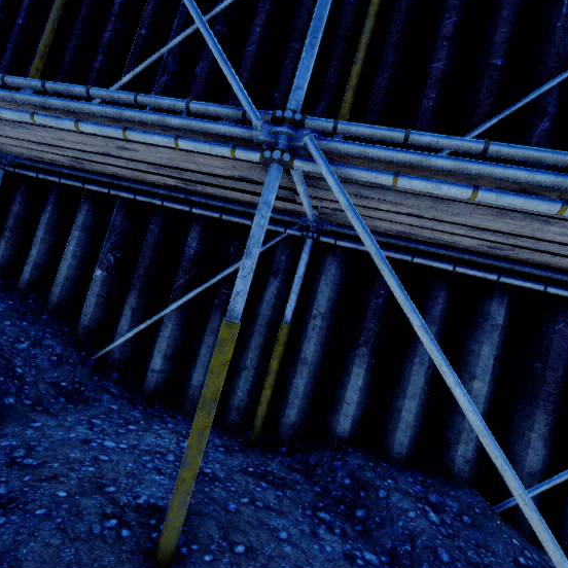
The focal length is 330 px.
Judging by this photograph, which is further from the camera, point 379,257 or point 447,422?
point 447,422

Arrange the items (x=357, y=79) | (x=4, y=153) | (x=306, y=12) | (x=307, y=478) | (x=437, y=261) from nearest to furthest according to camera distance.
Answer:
(x=307, y=478) < (x=437, y=261) < (x=357, y=79) < (x=306, y=12) < (x=4, y=153)

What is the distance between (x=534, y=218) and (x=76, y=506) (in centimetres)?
302

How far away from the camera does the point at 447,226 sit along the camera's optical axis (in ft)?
7.93

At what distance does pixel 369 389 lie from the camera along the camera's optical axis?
310 cm

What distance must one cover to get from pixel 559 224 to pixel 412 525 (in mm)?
2121

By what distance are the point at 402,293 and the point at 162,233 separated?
117 inches

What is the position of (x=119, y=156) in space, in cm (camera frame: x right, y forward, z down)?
(-149, 296, -115)

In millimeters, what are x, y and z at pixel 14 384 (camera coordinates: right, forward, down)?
(-2241, 2710, 835)

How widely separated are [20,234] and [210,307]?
277 centimetres

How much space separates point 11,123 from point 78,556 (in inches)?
129

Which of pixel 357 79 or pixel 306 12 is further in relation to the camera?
pixel 306 12

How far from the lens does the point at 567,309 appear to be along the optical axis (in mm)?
2800

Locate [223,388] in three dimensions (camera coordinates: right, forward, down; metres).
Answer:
(-0.63, 3.42, 1.09)

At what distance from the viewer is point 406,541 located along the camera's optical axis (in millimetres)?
2132

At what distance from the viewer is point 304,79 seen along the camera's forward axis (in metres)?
1.73

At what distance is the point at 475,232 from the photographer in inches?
93.2

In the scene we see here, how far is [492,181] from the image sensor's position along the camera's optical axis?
165 cm

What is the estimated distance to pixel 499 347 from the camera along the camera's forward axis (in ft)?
9.49

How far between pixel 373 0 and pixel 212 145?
2919mm

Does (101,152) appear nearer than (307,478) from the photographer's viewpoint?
No

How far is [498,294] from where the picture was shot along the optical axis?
115 inches

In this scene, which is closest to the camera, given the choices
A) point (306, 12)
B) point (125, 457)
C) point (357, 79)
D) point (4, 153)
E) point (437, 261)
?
point (125, 457)
